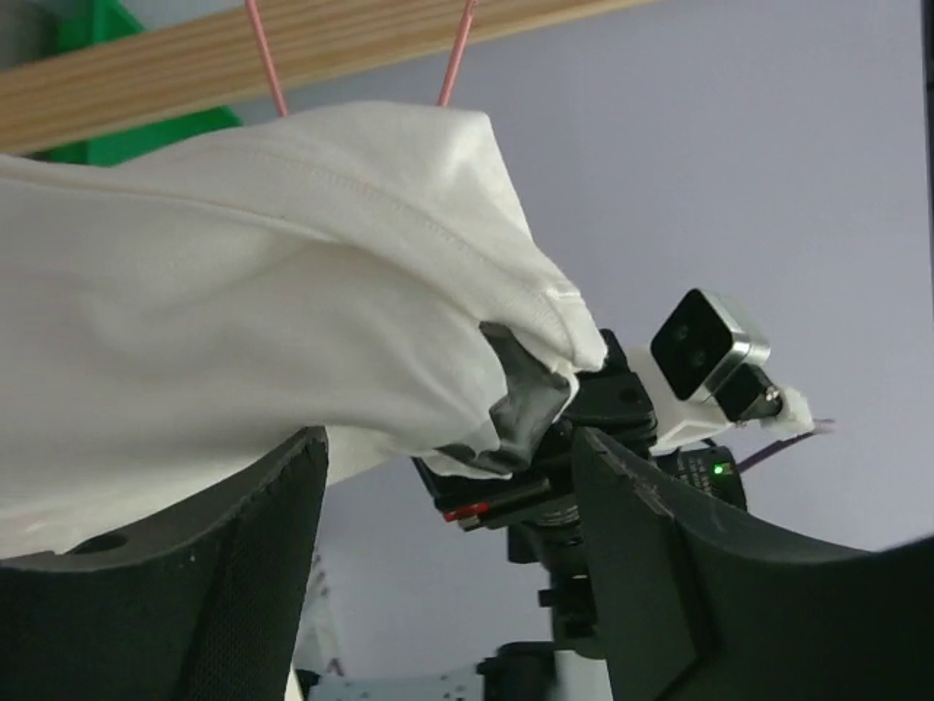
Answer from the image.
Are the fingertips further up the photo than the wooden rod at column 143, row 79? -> no
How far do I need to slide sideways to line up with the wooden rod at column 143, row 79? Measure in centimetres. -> 18.9 cm left
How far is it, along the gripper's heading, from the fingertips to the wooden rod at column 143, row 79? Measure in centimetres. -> about 26.4 cm
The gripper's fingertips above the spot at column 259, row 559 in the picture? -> yes
